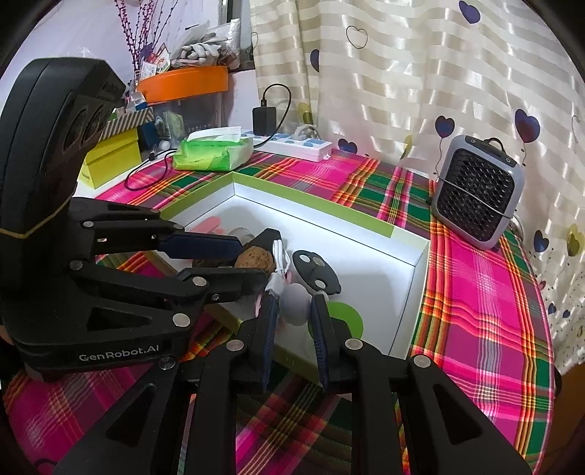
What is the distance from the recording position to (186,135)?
505mm

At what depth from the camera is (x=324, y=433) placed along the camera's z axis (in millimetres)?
98

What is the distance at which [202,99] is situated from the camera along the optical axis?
476 mm

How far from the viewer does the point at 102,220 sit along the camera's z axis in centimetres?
10.6

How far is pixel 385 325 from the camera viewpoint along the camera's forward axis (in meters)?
0.15

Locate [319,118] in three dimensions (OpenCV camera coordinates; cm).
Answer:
(6.3, -28.4, 44.8)

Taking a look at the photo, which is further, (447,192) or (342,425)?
(447,192)

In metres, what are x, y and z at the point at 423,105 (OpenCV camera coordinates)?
(0.244, -0.259, 0.304)

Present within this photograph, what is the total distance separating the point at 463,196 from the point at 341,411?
277 mm

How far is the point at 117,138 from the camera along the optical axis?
345mm

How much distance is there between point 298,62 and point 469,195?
0.42 m

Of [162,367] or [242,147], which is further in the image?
[242,147]

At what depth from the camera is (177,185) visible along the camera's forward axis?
322 millimetres

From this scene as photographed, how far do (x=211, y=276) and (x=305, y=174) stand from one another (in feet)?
0.94

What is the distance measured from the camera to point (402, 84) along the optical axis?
0.31 metres

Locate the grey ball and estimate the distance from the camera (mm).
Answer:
(293,304), 121 mm

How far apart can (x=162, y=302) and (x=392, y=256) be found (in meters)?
0.20

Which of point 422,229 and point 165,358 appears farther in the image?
point 422,229
